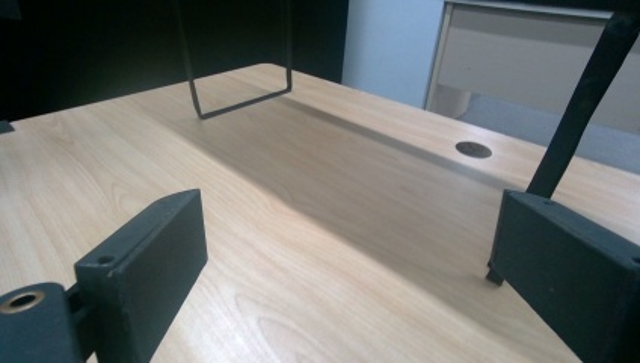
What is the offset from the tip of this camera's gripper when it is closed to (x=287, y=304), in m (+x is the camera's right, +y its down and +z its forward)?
(-0.039, 0.111, 0.200)

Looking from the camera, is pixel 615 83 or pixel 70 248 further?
pixel 615 83

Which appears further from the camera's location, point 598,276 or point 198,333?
point 198,333

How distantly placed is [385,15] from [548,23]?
762 millimetres

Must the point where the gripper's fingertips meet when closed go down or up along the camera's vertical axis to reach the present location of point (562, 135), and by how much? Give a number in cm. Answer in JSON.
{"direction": "up", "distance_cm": 4.3}

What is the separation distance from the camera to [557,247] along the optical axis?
0.249ft

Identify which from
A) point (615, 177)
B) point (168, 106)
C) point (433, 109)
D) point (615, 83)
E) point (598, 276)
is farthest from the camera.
point (433, 109)

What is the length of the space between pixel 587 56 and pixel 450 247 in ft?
4.505

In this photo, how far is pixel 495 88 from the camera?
5.021 ft

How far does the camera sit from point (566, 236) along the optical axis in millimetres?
74

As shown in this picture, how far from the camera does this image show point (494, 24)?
142.2cm

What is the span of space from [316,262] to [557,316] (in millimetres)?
294

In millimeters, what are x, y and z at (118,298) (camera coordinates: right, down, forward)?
(-36, 21, 59)

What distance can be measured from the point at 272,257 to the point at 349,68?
6.185 feet

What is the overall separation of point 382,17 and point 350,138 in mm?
1419

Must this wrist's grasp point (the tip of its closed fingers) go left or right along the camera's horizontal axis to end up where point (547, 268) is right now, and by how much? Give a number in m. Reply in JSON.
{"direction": "right", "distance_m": 0.046}

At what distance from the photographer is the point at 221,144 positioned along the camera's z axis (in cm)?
58.6

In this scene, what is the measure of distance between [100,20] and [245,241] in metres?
1.018

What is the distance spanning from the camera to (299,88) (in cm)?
85.5

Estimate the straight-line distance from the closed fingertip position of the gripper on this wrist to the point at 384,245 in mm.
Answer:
290

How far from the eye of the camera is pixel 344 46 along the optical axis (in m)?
1.996

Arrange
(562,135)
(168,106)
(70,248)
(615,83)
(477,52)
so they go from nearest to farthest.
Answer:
(562,135), (70,248), (168,106), (615,83), (477,52)

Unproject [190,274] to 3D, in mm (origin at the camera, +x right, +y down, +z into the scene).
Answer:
(-34, 25, 86)

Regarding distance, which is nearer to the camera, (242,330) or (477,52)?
(242,330)

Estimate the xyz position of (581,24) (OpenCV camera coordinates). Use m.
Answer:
(0.999, -0.595, 1.242)

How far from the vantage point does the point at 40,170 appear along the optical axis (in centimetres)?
49.8

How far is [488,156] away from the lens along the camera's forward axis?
0.578 meters
